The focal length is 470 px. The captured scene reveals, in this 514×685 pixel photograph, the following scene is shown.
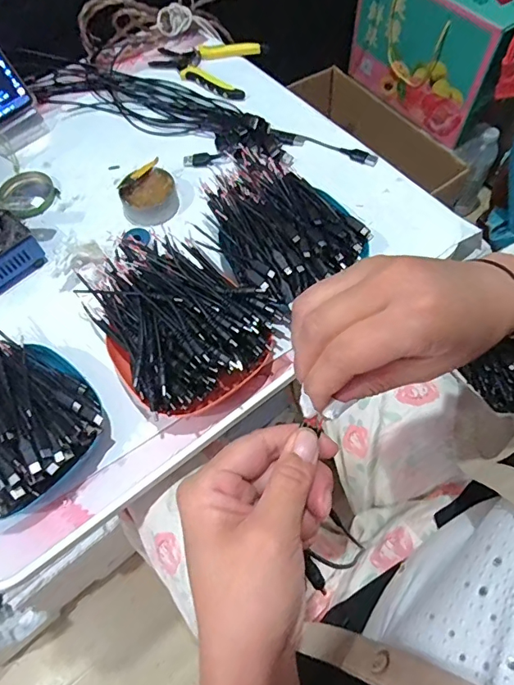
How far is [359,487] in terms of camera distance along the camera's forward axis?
0.515m

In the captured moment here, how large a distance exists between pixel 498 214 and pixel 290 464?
0.858 meters

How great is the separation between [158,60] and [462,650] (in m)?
0.759

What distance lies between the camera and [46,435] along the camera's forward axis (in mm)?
369

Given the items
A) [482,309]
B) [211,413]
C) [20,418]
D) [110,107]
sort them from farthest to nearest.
1. [110,107]
2. [211,413]
3. [20,418]
4. [482,309]

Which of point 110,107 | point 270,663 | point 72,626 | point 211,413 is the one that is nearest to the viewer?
point 270,663

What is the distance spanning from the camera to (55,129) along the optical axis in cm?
61.7

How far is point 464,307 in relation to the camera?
0.737ft

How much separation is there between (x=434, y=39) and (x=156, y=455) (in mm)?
874

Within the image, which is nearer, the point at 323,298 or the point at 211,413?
the point at 323,298

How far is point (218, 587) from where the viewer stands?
0.205m

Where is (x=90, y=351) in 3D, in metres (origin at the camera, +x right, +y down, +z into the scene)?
(-0.167, 0.009, 0.468)

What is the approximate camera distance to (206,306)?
41.0cm

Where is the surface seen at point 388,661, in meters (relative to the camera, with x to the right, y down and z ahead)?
(0.069, 0.168, 0.245)

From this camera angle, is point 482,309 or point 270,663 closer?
point 270,663

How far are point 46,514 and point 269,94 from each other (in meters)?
0.570

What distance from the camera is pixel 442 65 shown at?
85.9cm

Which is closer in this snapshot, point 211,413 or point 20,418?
point 20,418

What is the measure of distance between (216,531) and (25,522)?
260 mm

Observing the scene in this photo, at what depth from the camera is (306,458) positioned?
24.1cm

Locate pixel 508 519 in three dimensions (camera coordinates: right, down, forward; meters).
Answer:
(0.147, 0.103, 0.272)

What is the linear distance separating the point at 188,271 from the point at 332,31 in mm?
875

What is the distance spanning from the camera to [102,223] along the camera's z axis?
542 mm
